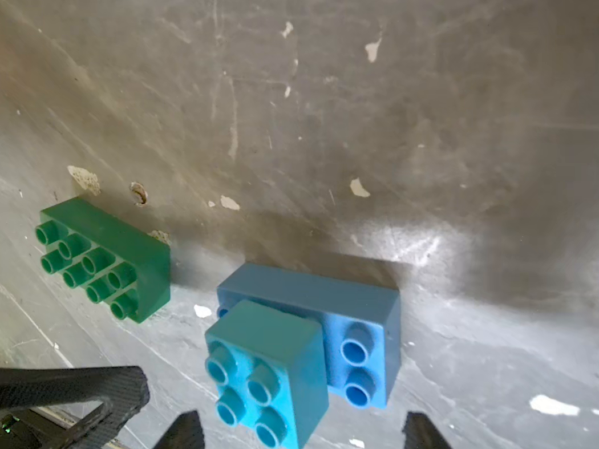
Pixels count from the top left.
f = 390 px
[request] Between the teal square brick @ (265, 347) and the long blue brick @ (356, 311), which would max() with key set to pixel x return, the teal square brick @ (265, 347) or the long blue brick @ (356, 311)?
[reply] the long blue brick
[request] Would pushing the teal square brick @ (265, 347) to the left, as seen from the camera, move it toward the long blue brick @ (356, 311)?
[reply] no
